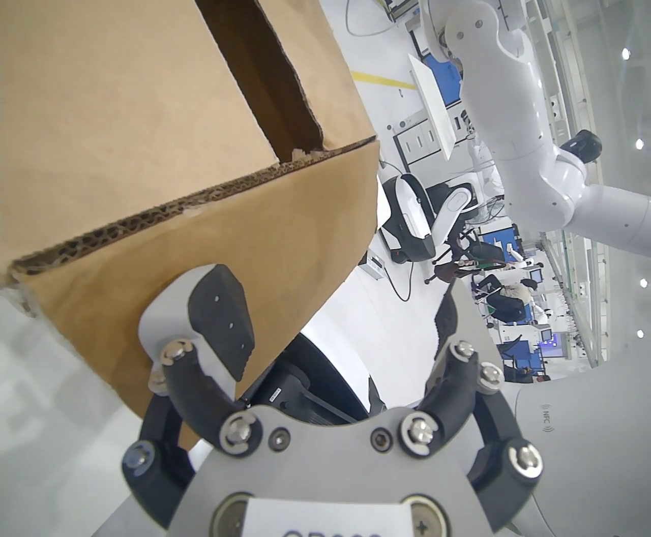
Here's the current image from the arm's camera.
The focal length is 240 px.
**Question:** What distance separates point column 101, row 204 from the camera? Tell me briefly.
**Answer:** The depth of point column 101, row 204 is 75 mm.

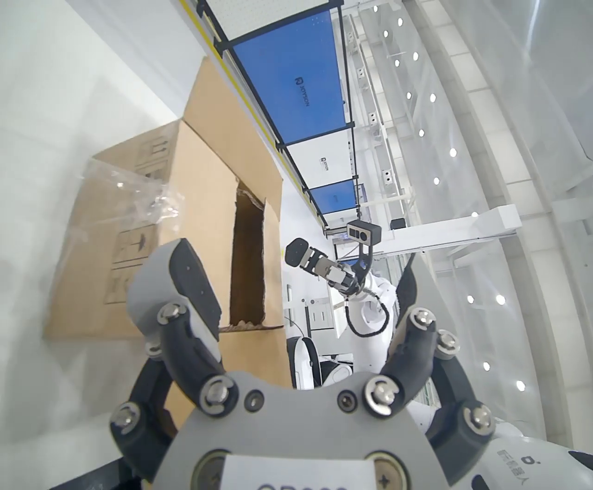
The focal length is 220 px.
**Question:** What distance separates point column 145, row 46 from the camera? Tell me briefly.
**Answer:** The depth of point column 145, row 46 is 1137 mm.

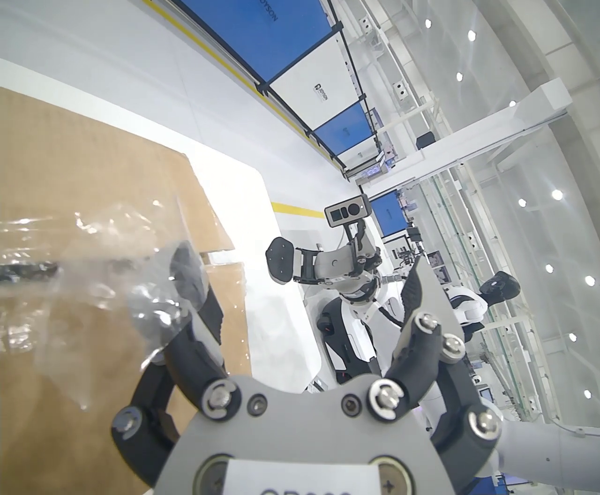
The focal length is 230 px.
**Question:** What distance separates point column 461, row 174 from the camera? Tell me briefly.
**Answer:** The depth of point column 461, row 174 is 5603 mm.

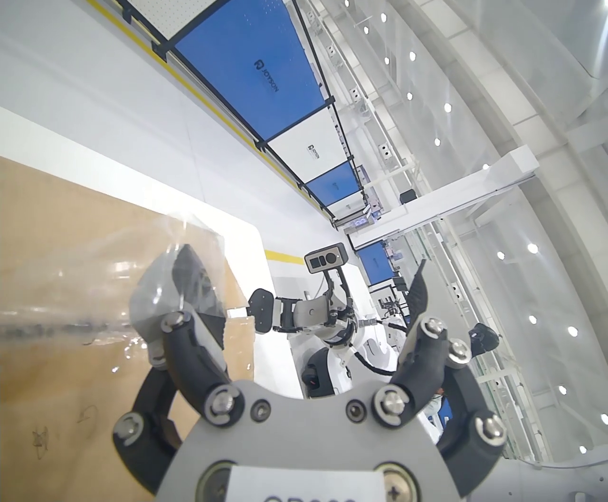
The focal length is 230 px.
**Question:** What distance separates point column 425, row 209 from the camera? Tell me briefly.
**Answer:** The depth of point column 425, row 209 is 5130 mm.

